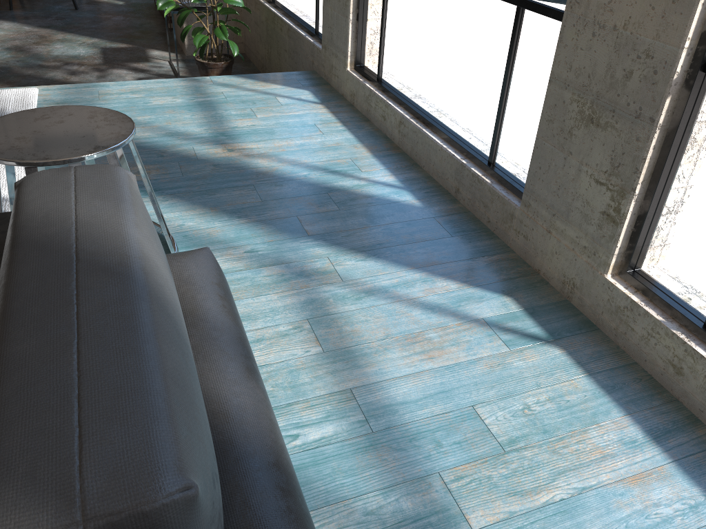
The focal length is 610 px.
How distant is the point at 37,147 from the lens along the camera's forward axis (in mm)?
1700

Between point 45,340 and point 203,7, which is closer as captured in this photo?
point 45,340

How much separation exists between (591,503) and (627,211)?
820 millimetres

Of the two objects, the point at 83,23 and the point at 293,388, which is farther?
the point at 83,23

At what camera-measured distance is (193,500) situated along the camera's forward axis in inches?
23.8

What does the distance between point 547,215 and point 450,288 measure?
41 cm

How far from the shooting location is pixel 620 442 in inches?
60.6

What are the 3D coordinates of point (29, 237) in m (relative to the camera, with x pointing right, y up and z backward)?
(-0.49, 0.04, -0.93)

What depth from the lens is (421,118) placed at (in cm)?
291

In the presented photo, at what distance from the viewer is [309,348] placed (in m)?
1.78

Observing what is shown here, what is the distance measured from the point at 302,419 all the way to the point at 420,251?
918 millimetres

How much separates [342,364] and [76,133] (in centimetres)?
103

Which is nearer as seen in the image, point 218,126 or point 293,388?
point 293,388

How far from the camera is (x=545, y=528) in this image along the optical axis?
1.33 meters

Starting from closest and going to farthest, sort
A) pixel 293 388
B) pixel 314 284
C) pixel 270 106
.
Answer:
pixel 293 388 → pixel 314 284 → pixel 270 106

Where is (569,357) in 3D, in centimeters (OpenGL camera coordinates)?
(64, -27, -180)

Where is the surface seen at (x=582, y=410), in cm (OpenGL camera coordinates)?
(61, -39, -163)

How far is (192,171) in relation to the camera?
2.72 metres

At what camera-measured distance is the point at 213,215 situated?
2.41 meters

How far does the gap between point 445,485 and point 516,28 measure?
5.23ft

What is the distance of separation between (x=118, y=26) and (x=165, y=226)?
5550 millimetres

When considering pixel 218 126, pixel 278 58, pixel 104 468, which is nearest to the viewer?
pixel 104 468

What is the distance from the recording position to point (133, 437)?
621mm
